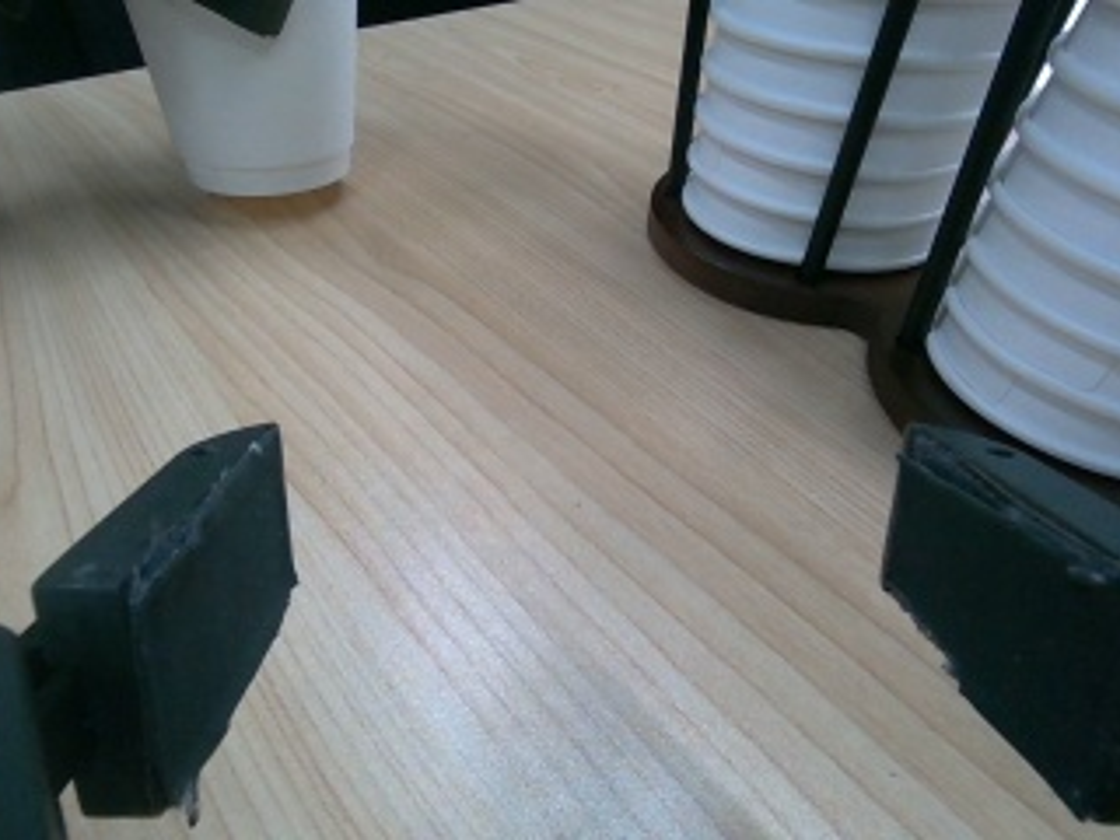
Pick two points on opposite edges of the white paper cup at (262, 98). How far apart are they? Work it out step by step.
Real size ≈ 6.5 cm
Opposite edges: (159, 98), (355, 98)
Size in the image = 355 - 159 = 196 px
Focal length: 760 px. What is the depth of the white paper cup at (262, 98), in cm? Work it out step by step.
Depth = focal length × real size / size in the image = 760 × 6.5 / 196 = 25.2 cm
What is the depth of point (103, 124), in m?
0.346
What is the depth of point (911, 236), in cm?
22.2
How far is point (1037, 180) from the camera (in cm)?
15.8
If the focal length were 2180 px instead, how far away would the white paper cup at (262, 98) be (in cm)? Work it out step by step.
Depth = focal length × real size / size in the image = 2180 × 6.5 / 196 = 72.3 cm
